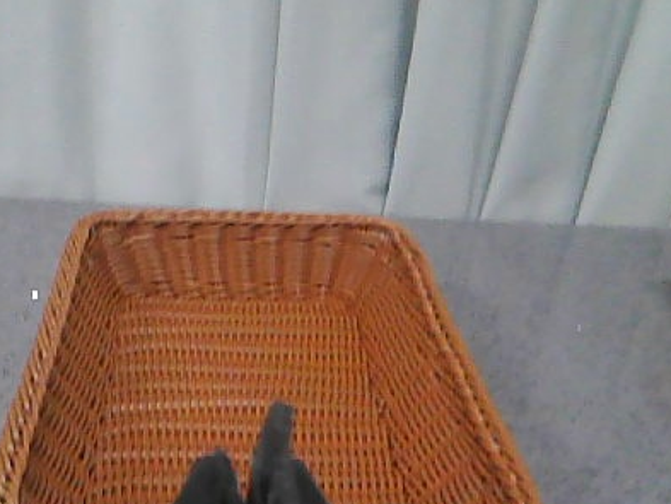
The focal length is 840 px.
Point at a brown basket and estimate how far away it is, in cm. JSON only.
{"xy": [190, 318], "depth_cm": 59.6}
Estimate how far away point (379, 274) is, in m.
0.600
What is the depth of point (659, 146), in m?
0.784
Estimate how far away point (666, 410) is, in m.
0.562
